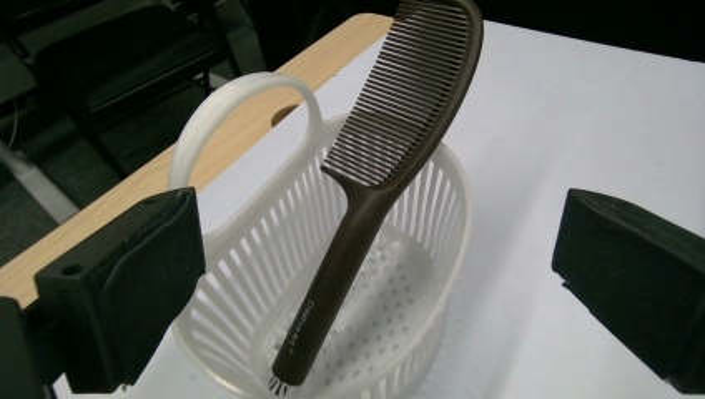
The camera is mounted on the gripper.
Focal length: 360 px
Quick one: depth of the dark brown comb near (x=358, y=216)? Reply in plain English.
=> The dark brown comb near (x=358, y=216) has a depth from the camera of 172 millimetres.
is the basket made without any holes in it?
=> no, it has lots of holes
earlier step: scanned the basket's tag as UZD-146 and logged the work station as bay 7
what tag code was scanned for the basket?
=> the basket's tag was scanned as UZD-146.
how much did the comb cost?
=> i can't tell the comb's price from a photo.
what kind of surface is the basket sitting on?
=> it's on a table with a white covering and a light wood edge.
